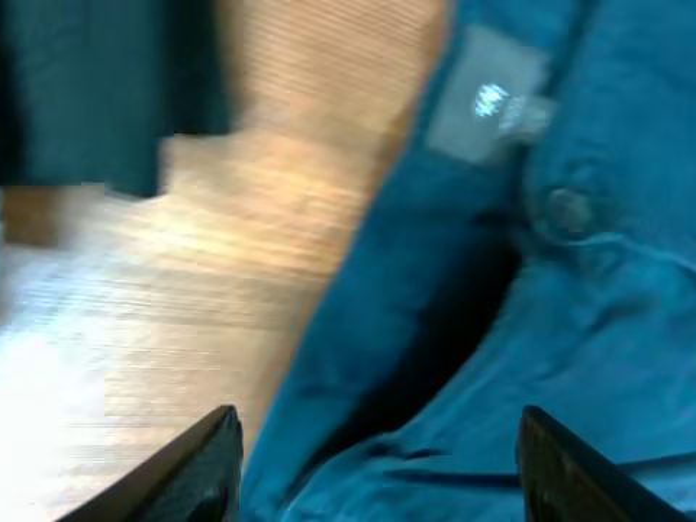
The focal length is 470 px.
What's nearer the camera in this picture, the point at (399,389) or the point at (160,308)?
the point at (160,308)
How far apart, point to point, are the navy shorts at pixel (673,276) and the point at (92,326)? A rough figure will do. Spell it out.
two hundred thirty-three millimetres
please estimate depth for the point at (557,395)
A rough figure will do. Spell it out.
two hundred thirteen millimetres
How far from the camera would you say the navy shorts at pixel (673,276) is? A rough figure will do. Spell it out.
two hundred one millimetres
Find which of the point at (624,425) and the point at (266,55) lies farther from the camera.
the point at (624,425)
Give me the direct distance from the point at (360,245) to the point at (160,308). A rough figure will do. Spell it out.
seventy millimetres
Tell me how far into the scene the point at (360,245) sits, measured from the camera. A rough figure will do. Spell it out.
one hundred sixty-seven millimetres
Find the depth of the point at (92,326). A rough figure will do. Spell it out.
one hundred fifty-six millimetres
